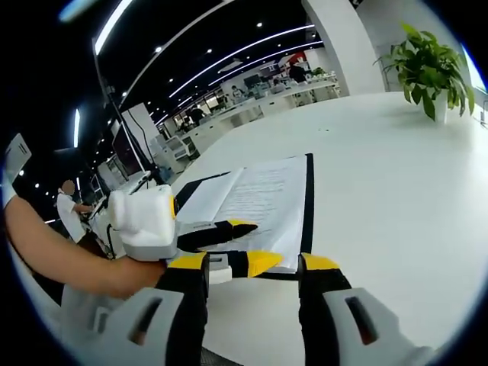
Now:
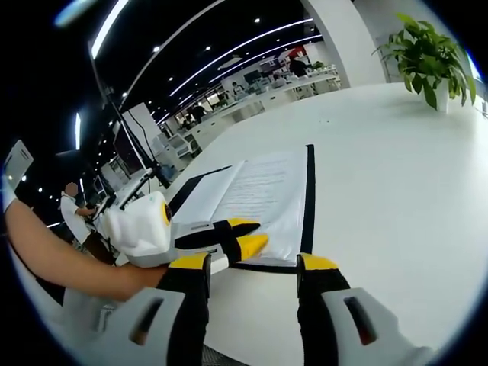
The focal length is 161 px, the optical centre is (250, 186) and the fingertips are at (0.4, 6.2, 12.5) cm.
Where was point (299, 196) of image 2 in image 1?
[298, 204]
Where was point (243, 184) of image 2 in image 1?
[243, 192]
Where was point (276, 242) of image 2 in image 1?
[278, 250]
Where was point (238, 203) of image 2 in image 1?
[238, 210]
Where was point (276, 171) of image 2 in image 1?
[275, 179]
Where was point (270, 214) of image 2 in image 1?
[270, 222]
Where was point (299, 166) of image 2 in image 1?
[298, 175]
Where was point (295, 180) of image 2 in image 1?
[295, 189]
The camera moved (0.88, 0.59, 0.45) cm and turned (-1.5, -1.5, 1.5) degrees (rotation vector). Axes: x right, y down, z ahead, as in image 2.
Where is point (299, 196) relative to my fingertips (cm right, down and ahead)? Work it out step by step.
Same point in image 1: (298, 204)
Lens distortion: small
With the camera's turn undone = (298, 204) rotated by (1.5, 1.5, -1.5) degrees = (303, 199)
Shift in x = 303 - 299 = 4 px, too small to triangulate
Depth by eye ≈ 25.7 cm
Right of the camera ≈ 8.1 cm
Down from the camera ≈ 1.6 cm
Offset = (right, down, depth) - fingertips = (8.1, 1.6, 25.7) - (0.4, 6.2, 12.5) = (7.7, -4.6, 13.2) cm
Would closing now pinch that exact spot? no
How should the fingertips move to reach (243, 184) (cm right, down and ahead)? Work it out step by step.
Same point in image 1: (243, 192)
Lens distortion: small
With the camera's turn undone = (243, 192) rotated by (1.5, 1.5, -1.5) degrees = (247, 188)
Shift in x = 247 - 243 = 4 px, too small to triangulate
Depth by eye ≈ 36.2 cm
Right of the camera = (x - centre x) * depth / focal length = (243 - 250) * 36.2 / 161 = -1.6 cm
Down from the camera = (y - centre y) * depth / focal length = (184 - 186) * 36.2 / 161 = -0.4 cm
Offset = (right, down, depth) - fingertips = (-1.6, -0.4, 36.2) - (0.4, 6.2, 12.5) = (-2.0, -6.6, 23.7) cm
Would closing now pinch that exact spot? no
